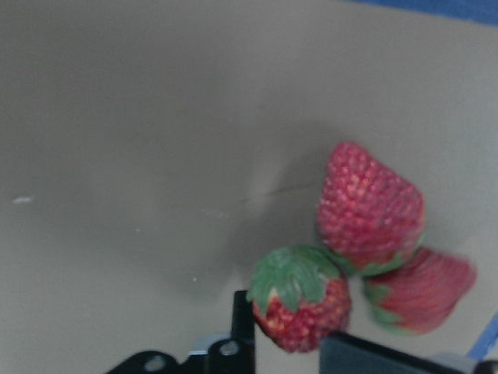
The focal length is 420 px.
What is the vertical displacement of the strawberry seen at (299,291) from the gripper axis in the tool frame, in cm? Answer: Estimate: 2.3cm up.
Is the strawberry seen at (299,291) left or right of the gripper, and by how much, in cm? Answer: 0.2cm right, roughly.
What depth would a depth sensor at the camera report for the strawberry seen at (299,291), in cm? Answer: Maybe 12.4cm.
